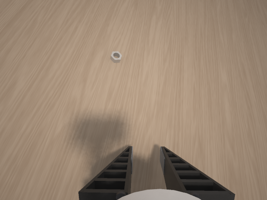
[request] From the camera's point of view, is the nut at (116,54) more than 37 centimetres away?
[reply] no
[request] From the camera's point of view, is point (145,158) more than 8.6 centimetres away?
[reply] yes
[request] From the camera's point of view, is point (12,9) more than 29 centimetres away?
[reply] no
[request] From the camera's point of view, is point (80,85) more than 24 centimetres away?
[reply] no
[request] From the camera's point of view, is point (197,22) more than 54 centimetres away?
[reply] no
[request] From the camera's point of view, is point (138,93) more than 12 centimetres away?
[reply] yes
